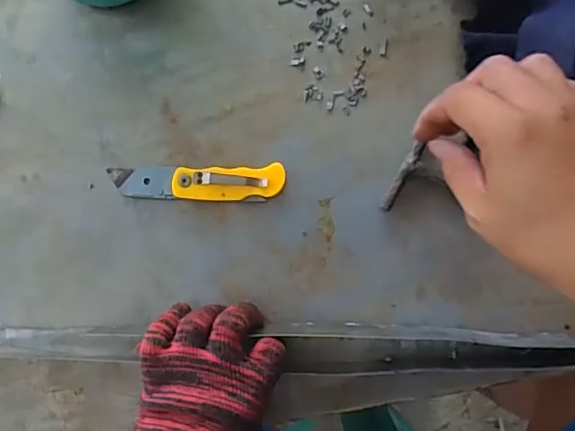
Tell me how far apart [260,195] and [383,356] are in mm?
156

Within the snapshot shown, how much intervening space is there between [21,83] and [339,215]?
29.7 centimetres

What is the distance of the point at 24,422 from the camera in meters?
0.430

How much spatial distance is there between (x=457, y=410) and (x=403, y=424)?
198mm

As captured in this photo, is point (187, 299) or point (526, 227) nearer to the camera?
point (526, 227)

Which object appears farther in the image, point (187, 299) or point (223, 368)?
point (187, 299)

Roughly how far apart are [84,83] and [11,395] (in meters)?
0.274

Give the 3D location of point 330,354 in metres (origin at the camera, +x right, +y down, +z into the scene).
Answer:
(0.032, 0.107, 0.427)

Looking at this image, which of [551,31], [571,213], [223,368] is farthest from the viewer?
[551,31]

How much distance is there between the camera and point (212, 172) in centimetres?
43.2

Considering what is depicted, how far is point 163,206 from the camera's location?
443 millimetres

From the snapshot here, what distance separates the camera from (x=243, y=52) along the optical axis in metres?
0.453

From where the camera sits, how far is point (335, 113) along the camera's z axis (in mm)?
447

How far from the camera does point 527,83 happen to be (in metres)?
0.321

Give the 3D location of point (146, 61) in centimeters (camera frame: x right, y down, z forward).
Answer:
(-12.1, -13.2, 45.5)

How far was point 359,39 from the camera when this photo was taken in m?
0.451

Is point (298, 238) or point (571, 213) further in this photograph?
point (298, 238)

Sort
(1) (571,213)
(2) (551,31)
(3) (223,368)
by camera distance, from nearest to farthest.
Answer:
(1) (571,213)
(3) (223,368)
(2) (551,31)

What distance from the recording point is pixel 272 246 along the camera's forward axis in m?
0.438

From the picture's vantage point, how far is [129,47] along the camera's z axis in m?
0.456

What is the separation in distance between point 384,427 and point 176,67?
0.657 m

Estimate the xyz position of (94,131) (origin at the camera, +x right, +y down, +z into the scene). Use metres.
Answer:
(-0.165, -0.071, 0.449)
